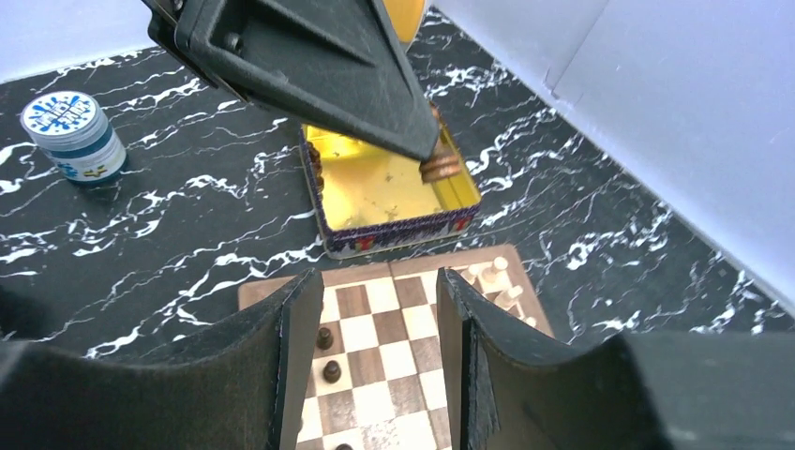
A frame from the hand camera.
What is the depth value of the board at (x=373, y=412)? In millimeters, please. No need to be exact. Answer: About 334 mm.
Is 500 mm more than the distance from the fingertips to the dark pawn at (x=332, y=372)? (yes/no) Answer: Yes.
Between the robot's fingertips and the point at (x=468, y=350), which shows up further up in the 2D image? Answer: The robot's fingertips.
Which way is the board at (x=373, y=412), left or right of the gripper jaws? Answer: Left!
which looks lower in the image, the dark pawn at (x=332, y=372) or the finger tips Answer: The dark pawn at (x=332, y=372).
